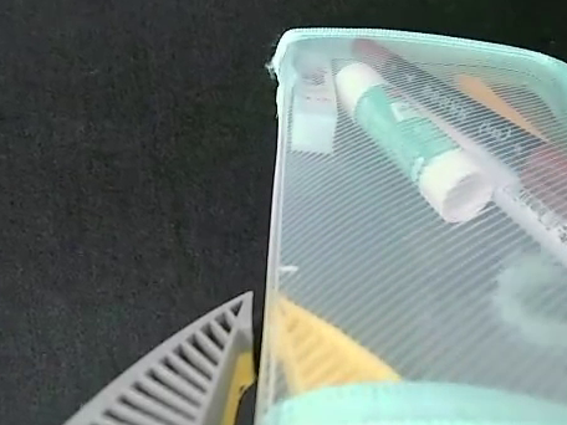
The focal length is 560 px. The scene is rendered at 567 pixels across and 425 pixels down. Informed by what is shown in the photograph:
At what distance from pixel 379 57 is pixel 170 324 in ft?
0.490

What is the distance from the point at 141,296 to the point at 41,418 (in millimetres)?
80

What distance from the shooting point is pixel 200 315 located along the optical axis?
260 millimetres

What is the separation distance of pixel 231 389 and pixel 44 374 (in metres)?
0.199

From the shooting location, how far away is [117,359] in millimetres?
267

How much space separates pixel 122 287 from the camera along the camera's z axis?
25.8 centimetres

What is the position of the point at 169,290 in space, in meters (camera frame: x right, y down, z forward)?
(-0.052, 0.035, 0.258)

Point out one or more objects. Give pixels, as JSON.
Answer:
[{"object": "white pen", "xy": [563, 240]}, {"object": "green-labelled stick", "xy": [402, 133]}]

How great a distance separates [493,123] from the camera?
218mm

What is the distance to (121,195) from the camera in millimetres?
247

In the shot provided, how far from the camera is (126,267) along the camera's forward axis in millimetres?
255

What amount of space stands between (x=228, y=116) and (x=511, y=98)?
115mm

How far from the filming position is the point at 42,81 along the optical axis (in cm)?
24.2

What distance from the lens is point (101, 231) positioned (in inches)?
9.89

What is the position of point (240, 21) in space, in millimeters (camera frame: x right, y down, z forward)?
(-18, -78, 233)
